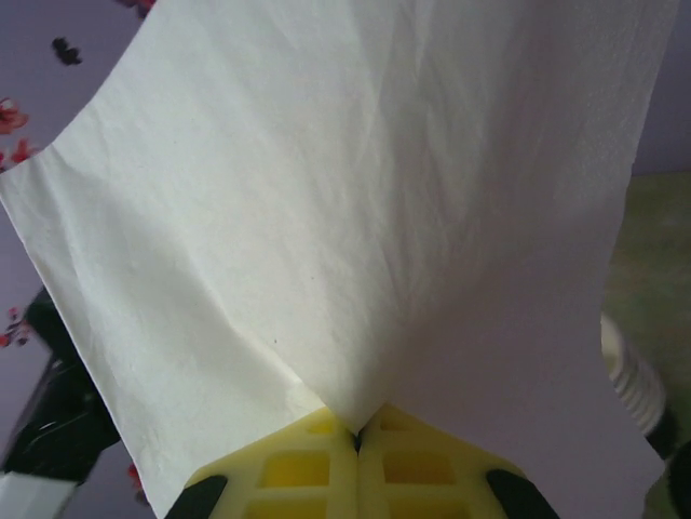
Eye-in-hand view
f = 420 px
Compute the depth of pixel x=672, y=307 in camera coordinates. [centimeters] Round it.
around 50 cm
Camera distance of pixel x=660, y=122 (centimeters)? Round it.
around 55 cm
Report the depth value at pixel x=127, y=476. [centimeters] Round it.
around 67 cm
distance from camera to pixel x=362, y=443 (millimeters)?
around 72 mm
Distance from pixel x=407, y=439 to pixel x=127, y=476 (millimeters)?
around 770 mm
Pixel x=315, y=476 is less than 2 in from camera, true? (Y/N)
N
